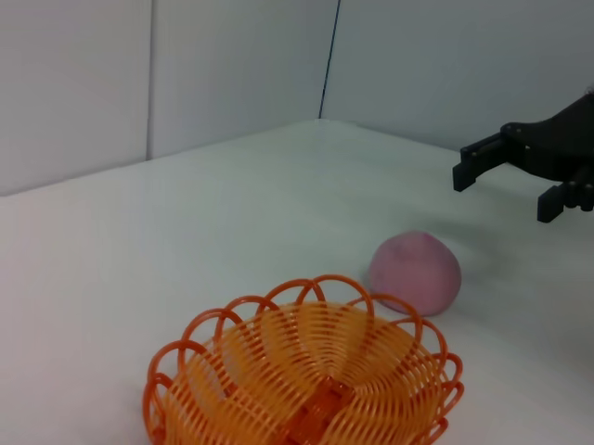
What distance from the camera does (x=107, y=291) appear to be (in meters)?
0.364

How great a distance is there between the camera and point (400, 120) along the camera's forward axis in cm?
83.5

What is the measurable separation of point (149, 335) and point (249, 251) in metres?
0.130

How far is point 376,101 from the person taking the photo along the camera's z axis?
0.842 meters

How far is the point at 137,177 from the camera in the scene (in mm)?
551

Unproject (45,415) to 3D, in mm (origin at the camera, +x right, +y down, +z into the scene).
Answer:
(-113, 88, 264)

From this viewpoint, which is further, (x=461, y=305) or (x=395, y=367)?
(x=461, y=305)

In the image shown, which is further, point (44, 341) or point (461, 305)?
point (461, 305)

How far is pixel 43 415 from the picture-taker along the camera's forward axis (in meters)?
0.264

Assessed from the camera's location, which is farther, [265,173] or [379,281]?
[265,173]

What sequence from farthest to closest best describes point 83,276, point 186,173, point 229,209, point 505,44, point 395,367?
point 505,44, point 186,173, point 229,209, point 83,276, point 395,367

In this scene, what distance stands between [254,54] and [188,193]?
0.781ft

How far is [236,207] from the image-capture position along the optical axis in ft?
1.703

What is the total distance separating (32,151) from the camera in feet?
1.565

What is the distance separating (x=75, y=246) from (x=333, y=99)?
21.64 inches

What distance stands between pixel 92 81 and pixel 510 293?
39.2 centimetres

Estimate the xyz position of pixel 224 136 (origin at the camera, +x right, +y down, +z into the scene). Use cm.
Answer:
(-8.1, -10.9, 69.2)

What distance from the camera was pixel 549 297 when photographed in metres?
0.438

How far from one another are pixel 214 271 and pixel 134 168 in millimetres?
217

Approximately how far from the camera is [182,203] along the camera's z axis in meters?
0.509

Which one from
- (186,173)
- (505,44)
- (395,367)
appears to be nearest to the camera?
(395,367)

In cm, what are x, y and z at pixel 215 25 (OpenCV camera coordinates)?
(-8.0, -21.4, 60.9)

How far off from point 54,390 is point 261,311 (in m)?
0.108
